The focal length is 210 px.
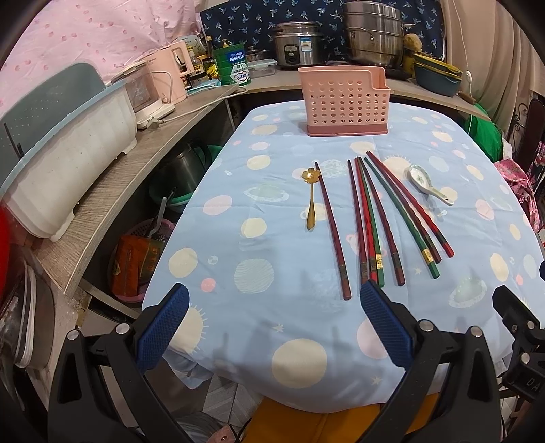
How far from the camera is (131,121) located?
0.380 m

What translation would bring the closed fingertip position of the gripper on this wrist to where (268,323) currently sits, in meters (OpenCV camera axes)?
(-0.004, 0.070, 0.066)

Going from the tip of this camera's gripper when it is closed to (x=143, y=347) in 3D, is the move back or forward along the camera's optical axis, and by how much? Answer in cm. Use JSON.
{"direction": "back", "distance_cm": 7.2}

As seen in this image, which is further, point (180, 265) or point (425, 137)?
point (425, 137)

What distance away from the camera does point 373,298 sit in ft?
0.305

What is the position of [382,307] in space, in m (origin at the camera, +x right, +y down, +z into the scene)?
(0.051, 0.040, 0.083)

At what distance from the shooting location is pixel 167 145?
381 millimetres

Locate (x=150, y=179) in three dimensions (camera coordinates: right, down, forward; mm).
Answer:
(-450, -152, 667)

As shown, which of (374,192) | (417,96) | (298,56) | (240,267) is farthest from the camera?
(298,56)

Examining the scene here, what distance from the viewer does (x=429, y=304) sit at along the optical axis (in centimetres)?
16.7

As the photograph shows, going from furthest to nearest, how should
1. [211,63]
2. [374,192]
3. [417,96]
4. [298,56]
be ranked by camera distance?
[211,63] → [298,56] → [417,96] → [374,192]

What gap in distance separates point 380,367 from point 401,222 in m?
0.182

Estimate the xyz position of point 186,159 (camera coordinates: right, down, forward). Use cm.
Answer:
(-28.3, -20.0, 62.1)

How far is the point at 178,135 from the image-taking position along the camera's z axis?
1.352 feet

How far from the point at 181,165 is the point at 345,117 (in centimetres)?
50.5

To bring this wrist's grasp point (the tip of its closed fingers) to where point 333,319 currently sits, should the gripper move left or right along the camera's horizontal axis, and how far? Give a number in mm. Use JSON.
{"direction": "right", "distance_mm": 61}

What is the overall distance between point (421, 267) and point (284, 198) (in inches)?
8.40

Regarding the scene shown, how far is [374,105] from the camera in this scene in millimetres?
345

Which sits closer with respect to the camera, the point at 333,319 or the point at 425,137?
the point at 333,319

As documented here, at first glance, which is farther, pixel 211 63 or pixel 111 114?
pixel 211 63

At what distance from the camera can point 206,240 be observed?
0.282 m

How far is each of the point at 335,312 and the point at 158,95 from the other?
2.615ft

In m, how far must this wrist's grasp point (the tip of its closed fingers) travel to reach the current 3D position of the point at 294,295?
0.096

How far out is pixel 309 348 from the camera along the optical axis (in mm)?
173

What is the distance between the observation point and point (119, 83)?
0.982 ft

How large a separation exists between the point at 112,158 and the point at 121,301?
1.228ft
